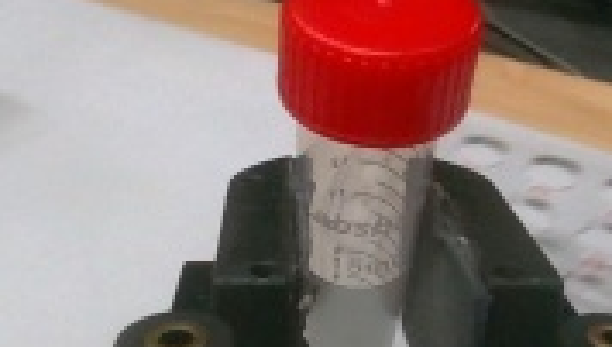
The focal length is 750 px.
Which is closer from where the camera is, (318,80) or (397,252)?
(318,80)

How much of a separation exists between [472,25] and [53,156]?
0.360 m

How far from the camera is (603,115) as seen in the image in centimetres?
42.6

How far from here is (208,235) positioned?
33.3 centimetres

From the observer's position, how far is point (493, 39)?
1.812 metres

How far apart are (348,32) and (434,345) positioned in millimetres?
42

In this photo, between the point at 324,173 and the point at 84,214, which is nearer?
the point at 324,173

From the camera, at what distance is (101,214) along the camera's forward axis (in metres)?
0.348

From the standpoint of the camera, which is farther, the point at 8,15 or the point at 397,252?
the point at 8,15

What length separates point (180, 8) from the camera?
0.583 metres

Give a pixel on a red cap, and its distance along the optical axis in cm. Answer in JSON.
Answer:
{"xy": [373, 53], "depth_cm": 5.9}

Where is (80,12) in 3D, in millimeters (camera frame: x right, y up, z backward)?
(-165, 118, -541)

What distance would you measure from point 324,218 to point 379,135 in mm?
15

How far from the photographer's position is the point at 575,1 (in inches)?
76.15

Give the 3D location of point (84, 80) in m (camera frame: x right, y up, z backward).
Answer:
(-0.137, 0.057, -0.458)

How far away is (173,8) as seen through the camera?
0.583 metres

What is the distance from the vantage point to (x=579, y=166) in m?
0.242

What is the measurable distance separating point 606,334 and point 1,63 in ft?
1.567

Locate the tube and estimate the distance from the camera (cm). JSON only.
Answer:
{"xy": [362, 273], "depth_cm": 8.4}
